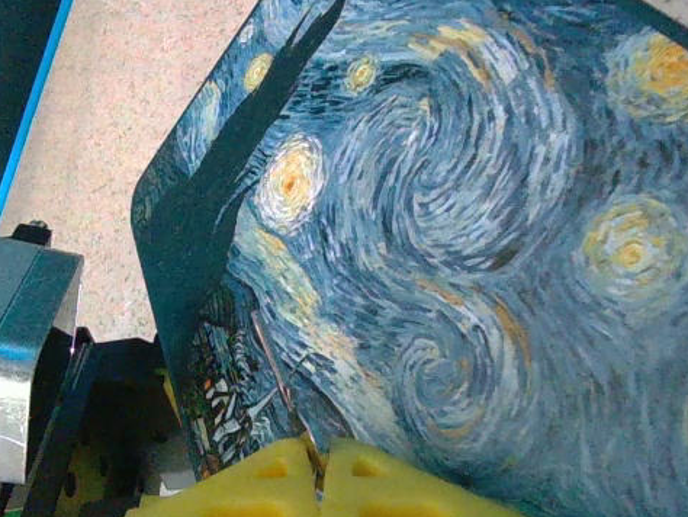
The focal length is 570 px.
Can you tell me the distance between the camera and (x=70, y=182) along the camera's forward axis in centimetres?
44.2

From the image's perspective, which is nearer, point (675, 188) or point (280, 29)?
point (675, 188)

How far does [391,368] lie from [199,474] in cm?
6.1

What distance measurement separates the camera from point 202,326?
14.4 centimetres

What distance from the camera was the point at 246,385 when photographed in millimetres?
128

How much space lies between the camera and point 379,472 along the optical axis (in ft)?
0.26

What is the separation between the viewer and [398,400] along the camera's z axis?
0.10 m

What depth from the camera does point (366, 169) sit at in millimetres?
116

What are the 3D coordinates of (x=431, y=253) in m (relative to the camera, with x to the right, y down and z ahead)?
(0.015, -0.001, 0.101)

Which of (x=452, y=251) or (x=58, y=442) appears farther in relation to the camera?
(x=58, y=442)

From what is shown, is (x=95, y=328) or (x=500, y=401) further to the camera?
(x=95, y=328)

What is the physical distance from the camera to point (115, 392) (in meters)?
0.17

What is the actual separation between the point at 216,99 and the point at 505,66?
0.297ft

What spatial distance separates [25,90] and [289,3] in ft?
1.96

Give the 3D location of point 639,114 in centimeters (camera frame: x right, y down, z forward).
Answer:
(4.2, -2.0, 8.2)

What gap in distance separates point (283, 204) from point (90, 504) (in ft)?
0.31

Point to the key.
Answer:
(318,434)

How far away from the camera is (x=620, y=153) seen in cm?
8.3
